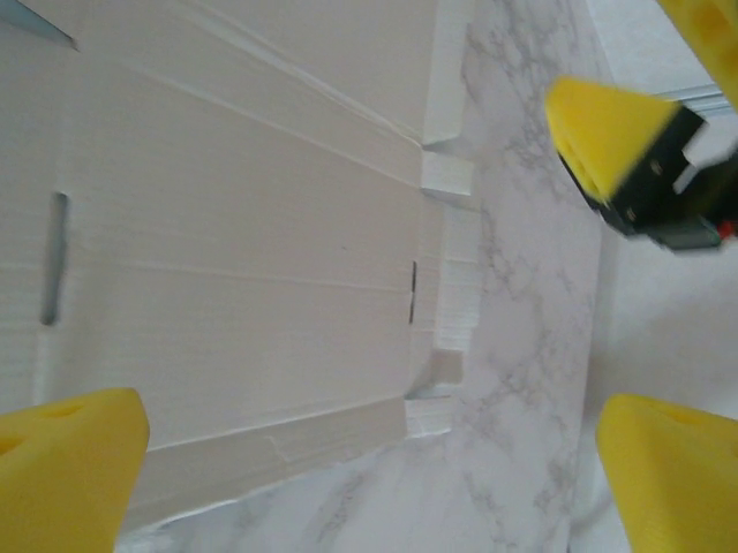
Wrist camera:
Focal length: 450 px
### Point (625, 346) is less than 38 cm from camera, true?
No

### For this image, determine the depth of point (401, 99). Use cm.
26.8 cm

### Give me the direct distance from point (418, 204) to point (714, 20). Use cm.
18.0 cm

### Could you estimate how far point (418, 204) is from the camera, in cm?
28.7 cm

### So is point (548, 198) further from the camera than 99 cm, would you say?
No

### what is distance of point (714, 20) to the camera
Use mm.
119 mm

